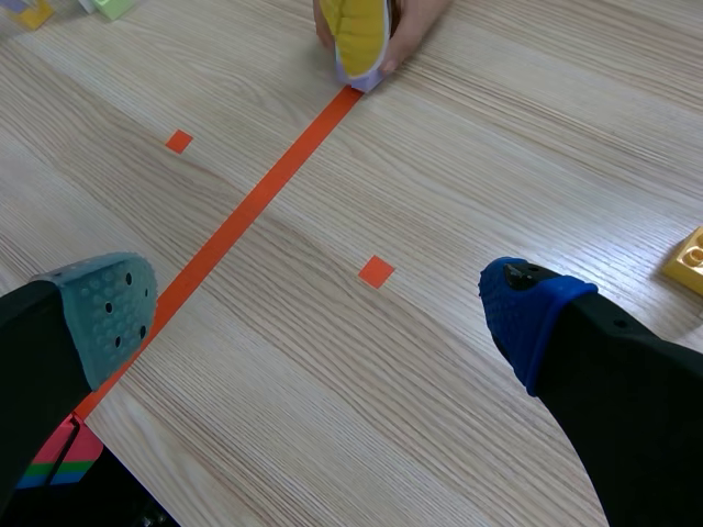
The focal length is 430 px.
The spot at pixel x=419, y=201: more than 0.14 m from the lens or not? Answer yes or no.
yes
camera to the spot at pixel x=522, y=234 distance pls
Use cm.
approximately 31.1 cm
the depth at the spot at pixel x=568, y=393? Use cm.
approximately 8.5 cm
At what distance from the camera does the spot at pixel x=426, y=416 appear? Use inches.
approximately 10.8 in
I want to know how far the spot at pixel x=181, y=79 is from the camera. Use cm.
approximately 41.1 cm
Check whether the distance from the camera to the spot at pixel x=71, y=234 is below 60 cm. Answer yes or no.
yes
